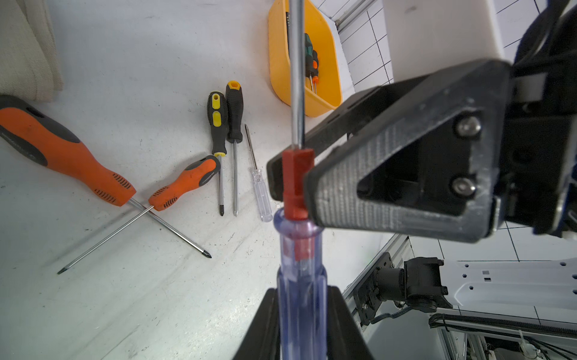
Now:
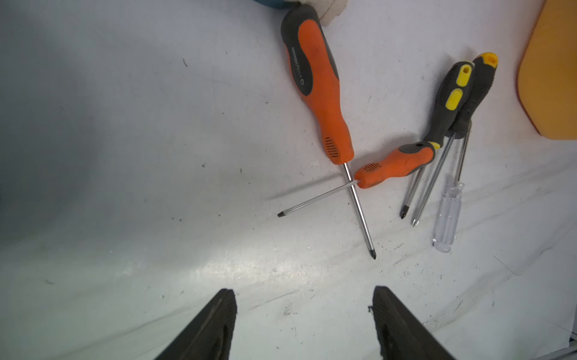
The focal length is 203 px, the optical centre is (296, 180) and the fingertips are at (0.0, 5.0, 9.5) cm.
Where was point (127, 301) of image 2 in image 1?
out of view
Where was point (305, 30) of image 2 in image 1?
[5, 117]
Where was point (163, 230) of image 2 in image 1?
out of view
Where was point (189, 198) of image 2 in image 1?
out of view
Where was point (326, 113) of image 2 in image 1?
[80, 171]
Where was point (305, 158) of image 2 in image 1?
[86, 214]
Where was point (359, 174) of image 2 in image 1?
[150, 201]
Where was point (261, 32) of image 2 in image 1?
out of view
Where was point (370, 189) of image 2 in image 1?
[172, 208]
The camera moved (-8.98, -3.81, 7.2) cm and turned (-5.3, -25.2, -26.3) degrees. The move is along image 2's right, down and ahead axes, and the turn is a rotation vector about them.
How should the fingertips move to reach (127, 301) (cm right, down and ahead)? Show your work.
Match in image 1: out of view, so can't triangulate
Estimated depth ≈ 12.5 cm
Right of the camera ≈ -10.5 cm
Down from the camera ≈ 7.0 cm
From the fingertips = (right, down, depth) - fingertips = (-10.5, 7.0, 12.5) - (0.0, 5.0, 9.5) = (-10.5, 2.0, 3.0) cm
Would closing now pinch that exact spot? no
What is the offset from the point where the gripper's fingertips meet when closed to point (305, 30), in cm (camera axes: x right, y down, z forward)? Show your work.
Match in image 1: (5, 117)
Lens distortion: small
With the camera's turn undone = (5, 117) rotated by (5.3, 25.2, 26.3) degrees = (210, 49)
Disparity in x = 210 - 305 = -95 px
Pixels from centre = 210 - 296 = -86 px
Depth = (focal length * move right - pixels from centre * move ahead) / disparity = (203 * (-8.98) - (-86) * 7.2) / (-95) = (-1822.94 - (-619.2)) / (-95) = -1203.74 / (-95) = 12.7 cm
Right of the camera ≈ 0.5 cm
Down from the camera ≈ -8.8 cm
From the fingertips = (right, down, depth) - fingertips = (0.5, -8.8, 12.7) - (0.0, 5.0, 9.5) = (0.5, -13.8, 3.2) cm
Would closing now pinch that exact spot? no
